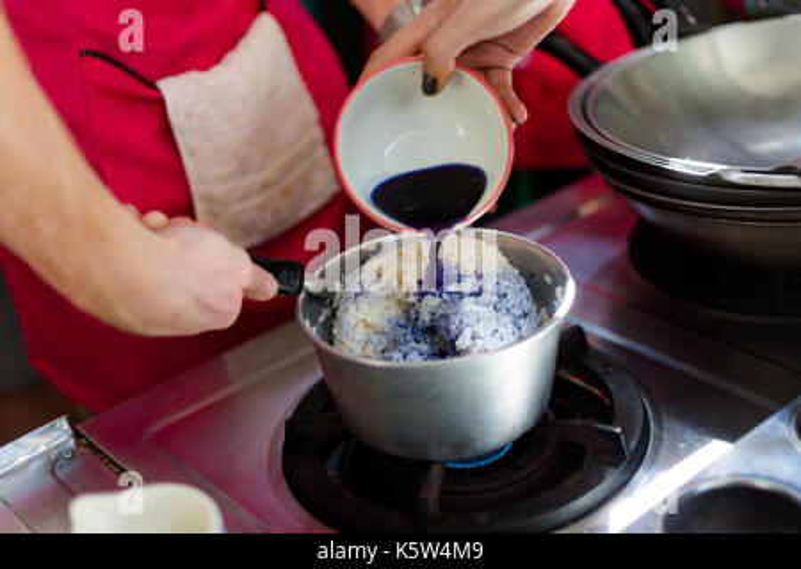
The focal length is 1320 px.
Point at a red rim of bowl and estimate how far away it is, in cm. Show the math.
Location: (406, 228)
Edges: (333, 150), (513, 150)
Size in the image = 513 - 333 = 180 px
True size ≈ 12.8 cm
Depth = focal length × true size / size in the image = 1320 × 12.8 / 180 = 93.9 cm
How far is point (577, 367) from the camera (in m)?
0.932
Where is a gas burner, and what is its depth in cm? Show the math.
Location: (493, 482)
Edges: (294, 493), (650, 429)
Size in the image = √((650 - 294)² + (493 - 429)²) = 362 px
True size ≈ 23.4 cm
Depth = focal length × true size / size in the image = 1320 × 23.4 / 362 = 85.3 cm
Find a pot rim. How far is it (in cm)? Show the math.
Location: (449, 360)
Edges: (307, 335), (574, 292)
Size in the image = √((574 - 307)² + (335 - 292)²) = 270 px
True size ≈ 16.7 cm
Depth = focal length × true size / size in the image = 1320 × 16.7 / 270 = 81.6 cm
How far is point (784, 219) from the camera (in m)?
0.886
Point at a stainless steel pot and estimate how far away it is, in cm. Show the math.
Location: (456, 383)
Edges: (335, 400), (556, 340)
Size in the image = √((556 - 335)² + (400 - 340)²) = 229 px
True size ≈ 14.1 cm
Depth = focal length × true size / size in the image = 1320 × 14.1 / 229 = 81.3 cm
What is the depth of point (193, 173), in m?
1.120
